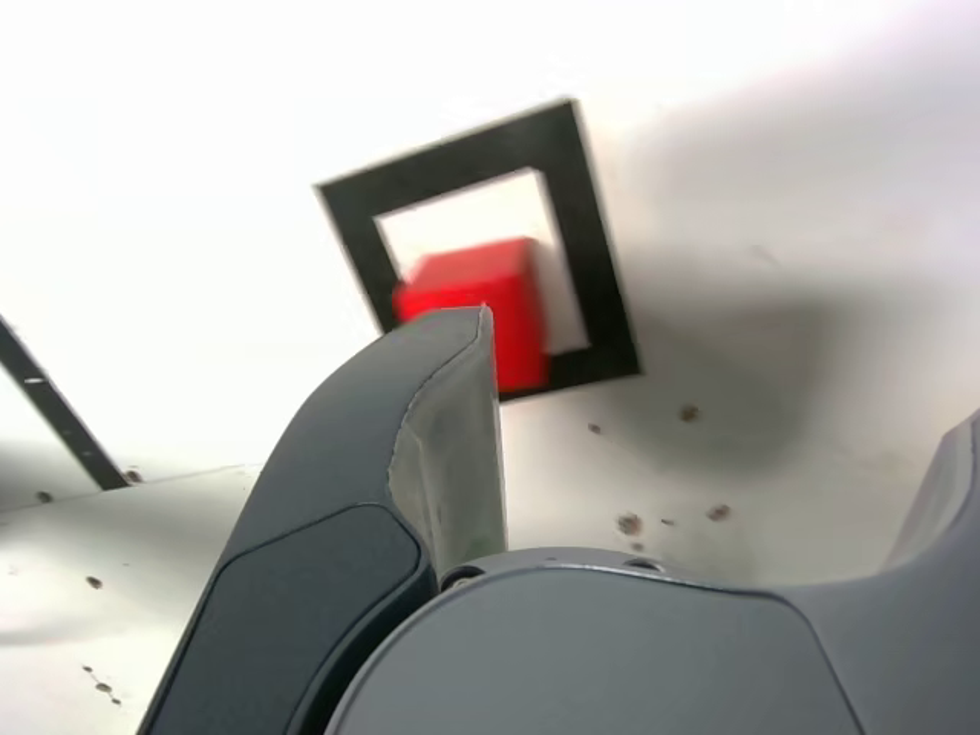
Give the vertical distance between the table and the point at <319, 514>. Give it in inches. 6.3
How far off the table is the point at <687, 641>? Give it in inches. 6.9
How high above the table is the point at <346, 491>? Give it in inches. 6.2
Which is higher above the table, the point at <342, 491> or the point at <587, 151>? point at <342, 491>
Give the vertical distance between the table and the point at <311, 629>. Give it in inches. 6.9
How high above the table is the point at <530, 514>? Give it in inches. 0.0
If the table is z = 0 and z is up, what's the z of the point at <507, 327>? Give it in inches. 1.6
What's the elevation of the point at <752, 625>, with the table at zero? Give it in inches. 6.8
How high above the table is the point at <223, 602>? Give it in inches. 6.8
